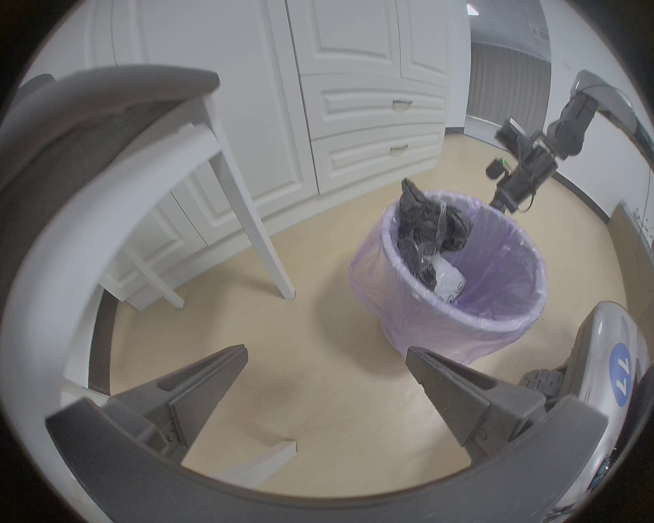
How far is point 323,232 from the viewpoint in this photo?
1.913 feet

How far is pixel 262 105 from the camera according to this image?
1.070ft

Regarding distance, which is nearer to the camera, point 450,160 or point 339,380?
point 339,380

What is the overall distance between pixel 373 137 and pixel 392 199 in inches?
9.99

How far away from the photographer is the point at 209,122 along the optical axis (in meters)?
0.142

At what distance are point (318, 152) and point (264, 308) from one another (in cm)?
47.5

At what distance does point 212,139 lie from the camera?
15.0 cm

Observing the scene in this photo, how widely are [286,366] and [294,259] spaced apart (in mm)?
296

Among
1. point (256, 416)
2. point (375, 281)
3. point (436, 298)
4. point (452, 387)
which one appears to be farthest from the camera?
point (256, 416)

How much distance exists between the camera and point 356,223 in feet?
1.947

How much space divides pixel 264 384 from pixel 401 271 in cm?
34.4

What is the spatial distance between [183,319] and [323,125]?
2.317 feet

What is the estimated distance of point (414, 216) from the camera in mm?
211

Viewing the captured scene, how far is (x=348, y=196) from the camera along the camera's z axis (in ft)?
2.218

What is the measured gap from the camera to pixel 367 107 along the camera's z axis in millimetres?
453

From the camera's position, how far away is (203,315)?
0.427 meters

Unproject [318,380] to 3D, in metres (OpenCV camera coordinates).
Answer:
(-0.015, 0.229, 0.304)

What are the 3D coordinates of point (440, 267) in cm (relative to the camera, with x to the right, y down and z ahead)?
(16.5, 0.7, 22.9)

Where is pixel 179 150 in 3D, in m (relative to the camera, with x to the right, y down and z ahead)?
(-0.121, -0.092, 0.103)

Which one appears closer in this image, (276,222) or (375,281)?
(375,281)

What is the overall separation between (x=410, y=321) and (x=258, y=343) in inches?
13.18

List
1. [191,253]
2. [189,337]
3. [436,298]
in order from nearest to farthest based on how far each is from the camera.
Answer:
1. [436,298]
2. [189,337]
3. [191,253]

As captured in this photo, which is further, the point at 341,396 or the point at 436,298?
the point at 341,396
